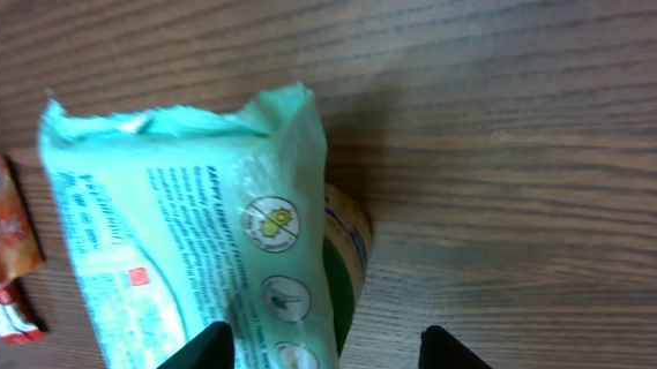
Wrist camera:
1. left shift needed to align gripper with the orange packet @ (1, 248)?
Yes
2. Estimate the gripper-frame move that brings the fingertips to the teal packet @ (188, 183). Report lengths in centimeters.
3.1 left, then 4.2 up, then 0.4 forward
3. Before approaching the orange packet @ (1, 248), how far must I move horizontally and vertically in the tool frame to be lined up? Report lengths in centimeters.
19.8 left, then 4.5 down
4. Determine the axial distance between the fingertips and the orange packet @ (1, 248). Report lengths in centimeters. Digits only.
11.9
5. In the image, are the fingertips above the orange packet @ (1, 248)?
No
